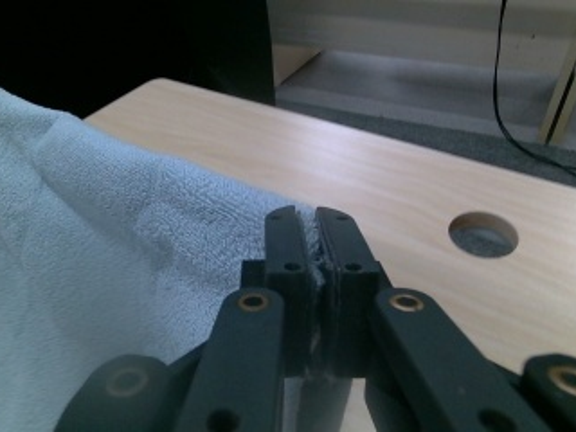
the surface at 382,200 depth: 36 centimetres
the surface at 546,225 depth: 31 centimetres
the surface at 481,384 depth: 5 centimetres
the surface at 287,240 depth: 9 centimetres
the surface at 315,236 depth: 10 centimetres
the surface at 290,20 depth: 154 centimetres
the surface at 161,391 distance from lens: 5 centimetres
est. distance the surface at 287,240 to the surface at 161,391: 4 centimetres
